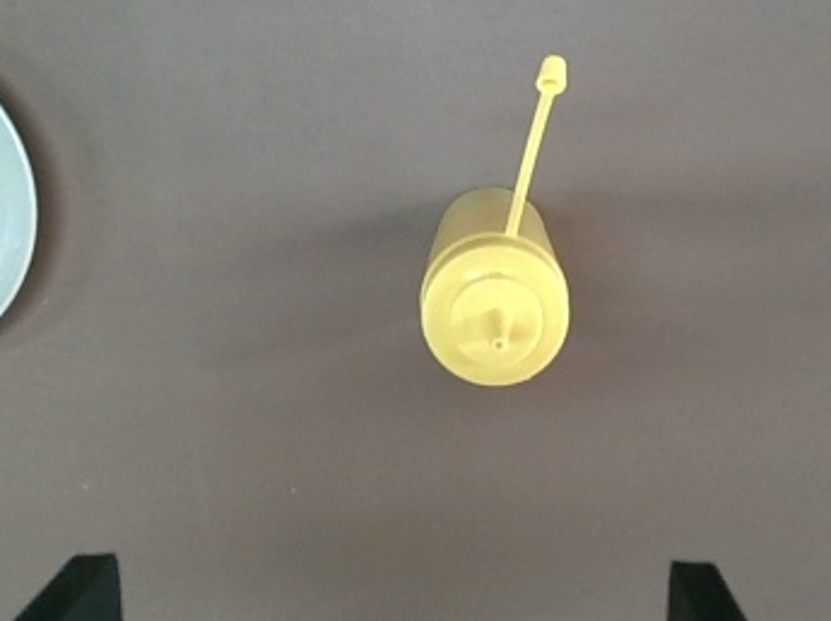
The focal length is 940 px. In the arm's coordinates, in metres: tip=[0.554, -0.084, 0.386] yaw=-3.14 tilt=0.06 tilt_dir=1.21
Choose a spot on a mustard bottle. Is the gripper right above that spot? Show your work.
Mustard bottle: pixel (494, 302)
Where the gripper would land: (444, 295)
Gap right in the image ≈ 0.021 m
Gap up in the image ≈ -0.002 m
Image right, in the arm's axes = (cos(yaw), sin(yaw)) = (cos(-3.14), sin(-3.14)) = (-1.000, -0.002)
Image up, in the arm's axes = (-sin(yaw), cos(yaw)) = (0.002, -1.000)
Move = gap right × image right + gap up × image up = 0.021 × (-1.000, -0.002) + (-0.002) × (0.002, -1.000) = (-0.021, 0.002) m
New position = tip + move = (0.554, -0.084) + (-0.021, 0.002) = (0.533, -0.082) m
Length of the move = √((-0.021)² + 0.002²) = 0.021 m
Lined up (within 0.02 m)? 0.021 ≥ 0.02, so no
